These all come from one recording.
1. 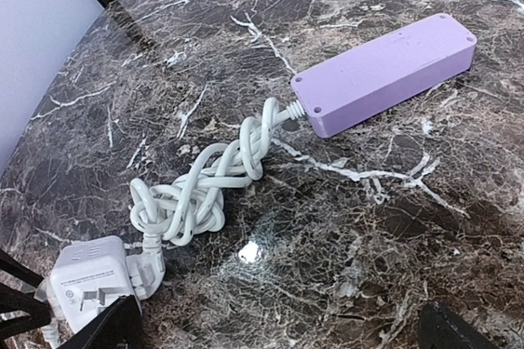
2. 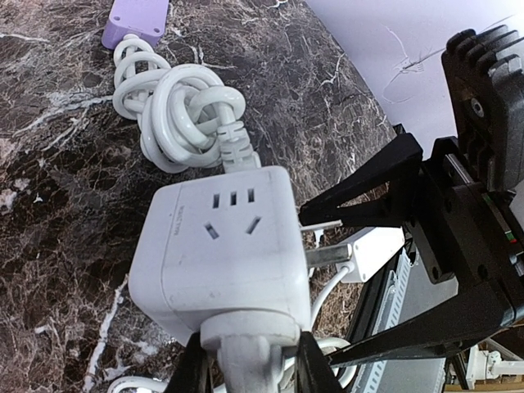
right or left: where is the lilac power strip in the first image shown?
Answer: right
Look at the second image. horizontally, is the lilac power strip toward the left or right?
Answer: left
